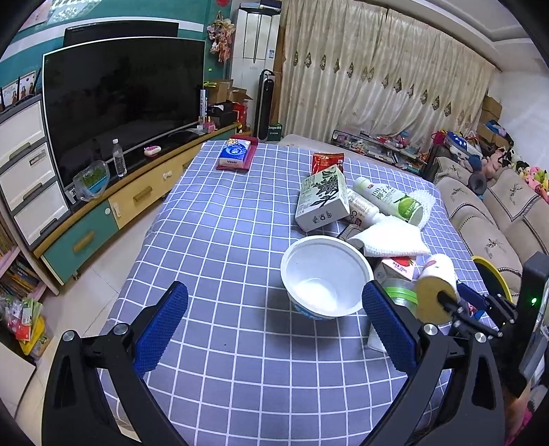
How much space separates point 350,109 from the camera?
8.047 feet

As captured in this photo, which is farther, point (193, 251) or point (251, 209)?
point (251, 209)

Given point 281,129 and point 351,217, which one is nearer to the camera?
point 351,217

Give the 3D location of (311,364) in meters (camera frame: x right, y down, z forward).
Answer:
(0.036, 0.137, 0.172)

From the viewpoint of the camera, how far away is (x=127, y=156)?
3.931 feet

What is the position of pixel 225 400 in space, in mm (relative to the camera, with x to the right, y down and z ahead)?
(-42, 155, 135)

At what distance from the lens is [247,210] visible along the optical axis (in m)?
0.338

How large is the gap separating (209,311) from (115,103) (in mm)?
1495

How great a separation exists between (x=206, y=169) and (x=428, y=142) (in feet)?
9.939

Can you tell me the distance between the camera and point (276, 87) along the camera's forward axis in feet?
7.524

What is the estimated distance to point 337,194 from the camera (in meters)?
0.282

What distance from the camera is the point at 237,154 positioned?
430 millimetres

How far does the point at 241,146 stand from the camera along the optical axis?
1.467ft

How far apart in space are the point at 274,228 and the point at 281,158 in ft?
0.776

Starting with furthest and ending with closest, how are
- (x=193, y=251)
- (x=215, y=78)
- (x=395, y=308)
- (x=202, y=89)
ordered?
(x=215, y=78), (x=202, y=89), (x=193, y=251), (x=395, y=308)

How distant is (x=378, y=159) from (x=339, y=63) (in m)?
1.351

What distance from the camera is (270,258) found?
0.270 metres

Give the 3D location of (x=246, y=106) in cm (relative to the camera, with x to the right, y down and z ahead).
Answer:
(-31.3, -132.6, 215.8)

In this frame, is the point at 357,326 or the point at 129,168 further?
the point at 129,168

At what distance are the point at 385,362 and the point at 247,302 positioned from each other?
6.68 inches

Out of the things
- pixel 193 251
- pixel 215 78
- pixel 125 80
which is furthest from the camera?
pixel 215 78

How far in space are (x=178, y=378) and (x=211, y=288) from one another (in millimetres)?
108

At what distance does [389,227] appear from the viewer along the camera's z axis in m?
0.272
